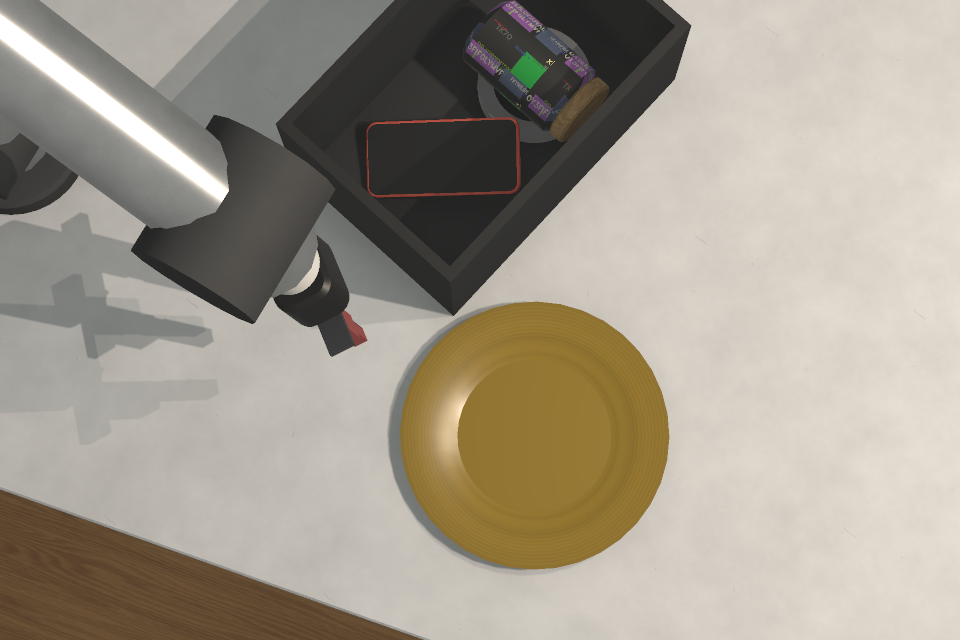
(1) Where along the depth axis is the phone at (443, 157), counting from the camera?
Solution: 6.6 ft
(2) How far off is the plate at (534, 435) from whoever took this picture?
Solution: 6.5 ft
(3) At what distance from the camera does the jar at (534, 70) appear?
Solution: 6.4 ft
(4) what is distance of the surface at (451, 498) to the camera
Solution: 6.5 ft
(5) What depth does the camera see the surface at (421, 63) at?
Solution: 6.7 ft
(6) Give the depth of the surface at (622, 431) relative to the camera.
Solution: 6.5 ft
(7) need distance the plate at (534, 435) to the jar at (534, 70)
Solution: 1.1 ft
